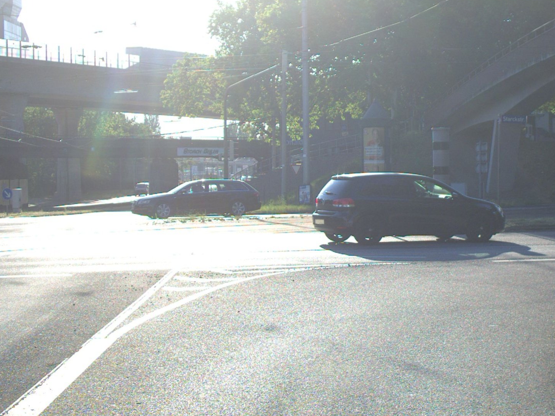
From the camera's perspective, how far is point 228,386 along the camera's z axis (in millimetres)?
9469

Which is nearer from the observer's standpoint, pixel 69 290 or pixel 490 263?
pixel 69 290

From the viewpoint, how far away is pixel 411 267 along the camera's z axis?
20790 millimetres

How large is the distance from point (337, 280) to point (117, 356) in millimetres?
8035

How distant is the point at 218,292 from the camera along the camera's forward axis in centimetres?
1670

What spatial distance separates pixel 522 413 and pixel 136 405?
253 cm

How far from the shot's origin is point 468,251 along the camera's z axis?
24.9 meters

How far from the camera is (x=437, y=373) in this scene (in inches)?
405

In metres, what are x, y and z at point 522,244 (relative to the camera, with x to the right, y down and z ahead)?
(5.06, 0.76, 27.13)

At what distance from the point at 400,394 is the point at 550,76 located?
5438 cm

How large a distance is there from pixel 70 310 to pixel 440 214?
13.6m

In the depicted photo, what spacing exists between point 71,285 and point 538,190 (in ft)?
186

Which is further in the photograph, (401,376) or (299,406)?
(401,376)

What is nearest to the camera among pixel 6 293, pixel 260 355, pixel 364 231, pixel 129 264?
pixel 260 355

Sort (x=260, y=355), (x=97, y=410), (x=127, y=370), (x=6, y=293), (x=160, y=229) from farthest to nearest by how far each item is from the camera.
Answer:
(x=160, y=229), (x=6, y=293), (x=260, y=355), (x=127, y=370), (x=97, y=410)

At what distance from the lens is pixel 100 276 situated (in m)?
19.4

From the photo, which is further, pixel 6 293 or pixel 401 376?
pixel 6 293

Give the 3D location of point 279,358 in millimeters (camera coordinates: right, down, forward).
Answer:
(12, 1230, 10818)

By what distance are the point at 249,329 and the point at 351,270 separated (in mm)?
7388

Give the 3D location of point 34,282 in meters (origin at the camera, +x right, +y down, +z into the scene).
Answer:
(-3.39, 1.03, 18.46)

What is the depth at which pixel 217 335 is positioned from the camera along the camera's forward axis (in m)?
12.4

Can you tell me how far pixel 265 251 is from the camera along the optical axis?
2485 centimetres

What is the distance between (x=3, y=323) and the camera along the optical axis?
1390 centimetres
